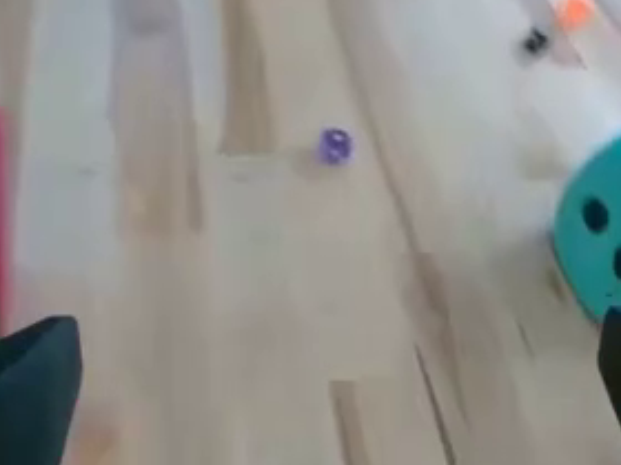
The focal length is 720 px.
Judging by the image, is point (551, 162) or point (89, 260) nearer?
point (89, 260)

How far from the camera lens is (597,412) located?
0.327 meters

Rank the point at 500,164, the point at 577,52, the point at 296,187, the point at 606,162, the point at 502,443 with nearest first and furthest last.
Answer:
the point at 502,443
the point at 606,162
the point at 296,187
the point at 500,164
the point at 577,52

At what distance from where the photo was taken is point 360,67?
17.11 inches

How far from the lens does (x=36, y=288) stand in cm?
30.6

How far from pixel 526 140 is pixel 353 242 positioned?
0.140 meters

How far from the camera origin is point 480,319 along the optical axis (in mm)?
344

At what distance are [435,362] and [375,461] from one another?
0.056 m

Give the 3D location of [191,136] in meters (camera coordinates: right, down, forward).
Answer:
(-0.062, -0.050, 0.376)

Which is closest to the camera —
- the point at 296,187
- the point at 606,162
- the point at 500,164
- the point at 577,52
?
the point at 606,162

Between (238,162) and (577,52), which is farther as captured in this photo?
(577,52)

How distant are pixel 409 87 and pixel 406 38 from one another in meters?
0.046

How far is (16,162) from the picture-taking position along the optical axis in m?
0.342

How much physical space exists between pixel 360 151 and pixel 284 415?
0.158 m

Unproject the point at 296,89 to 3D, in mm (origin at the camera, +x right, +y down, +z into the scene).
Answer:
(-9, -81, 412)

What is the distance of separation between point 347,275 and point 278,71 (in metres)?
0.140

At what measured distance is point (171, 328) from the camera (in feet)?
1.010

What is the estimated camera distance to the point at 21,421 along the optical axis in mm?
86

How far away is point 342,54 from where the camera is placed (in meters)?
0.438

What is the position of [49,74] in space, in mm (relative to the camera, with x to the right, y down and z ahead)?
(-139, -85, 381)

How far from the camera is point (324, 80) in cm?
42.1

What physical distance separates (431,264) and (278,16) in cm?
19.2

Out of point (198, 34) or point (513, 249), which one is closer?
point (513, 249)
